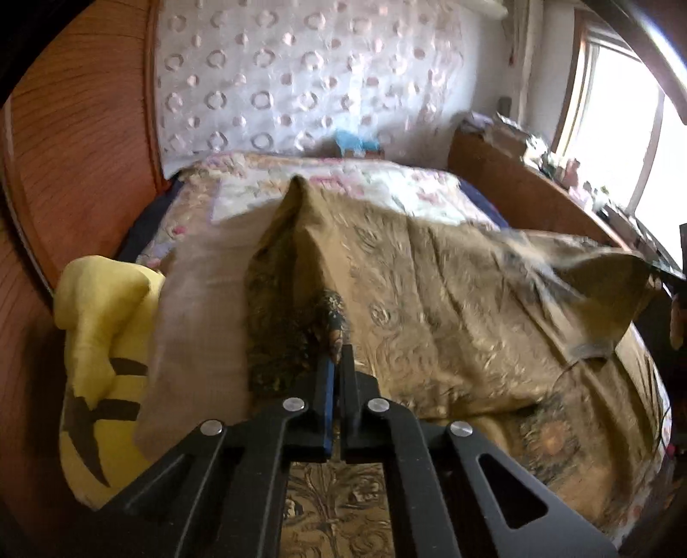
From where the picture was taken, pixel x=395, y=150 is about 1.83m away.
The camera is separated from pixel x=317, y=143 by 1.70m.
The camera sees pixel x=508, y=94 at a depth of 1.42m.
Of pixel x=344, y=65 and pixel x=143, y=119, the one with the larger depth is pixel x=344, y=65.
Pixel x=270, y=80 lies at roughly 1.29m from the camera.
